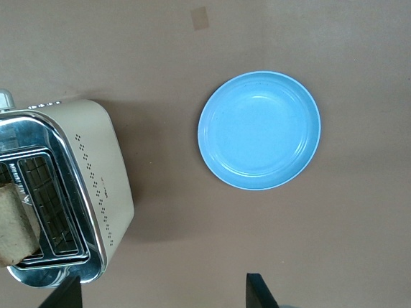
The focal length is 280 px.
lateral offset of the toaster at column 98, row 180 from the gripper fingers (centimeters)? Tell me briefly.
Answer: 10.8 cm to the left, approximately.
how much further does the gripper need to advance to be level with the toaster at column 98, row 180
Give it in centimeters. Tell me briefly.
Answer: Roughly 22.9 cm ahead of the tips.
